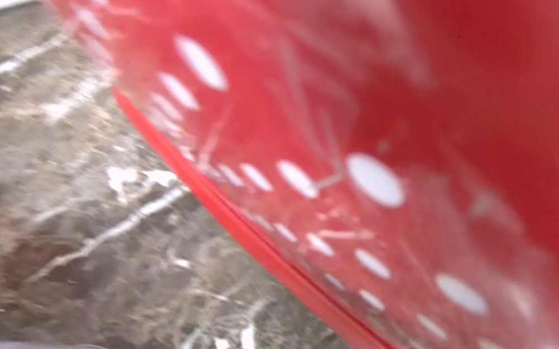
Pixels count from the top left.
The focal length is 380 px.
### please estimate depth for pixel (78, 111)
Close to 29.2 centimeters.

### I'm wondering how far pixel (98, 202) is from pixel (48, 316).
Straight line: 6.3 centimeters.

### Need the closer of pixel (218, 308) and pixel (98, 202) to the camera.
I'd say pixel (218, 308).

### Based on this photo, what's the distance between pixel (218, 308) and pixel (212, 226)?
Best guess: 4.4 centimeters.

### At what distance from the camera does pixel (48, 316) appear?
Around 22.8 centimeters.

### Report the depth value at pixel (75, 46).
Roughly 32.4 centimeters.

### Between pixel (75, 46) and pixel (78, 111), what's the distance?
It's about 6.1 centimeters.

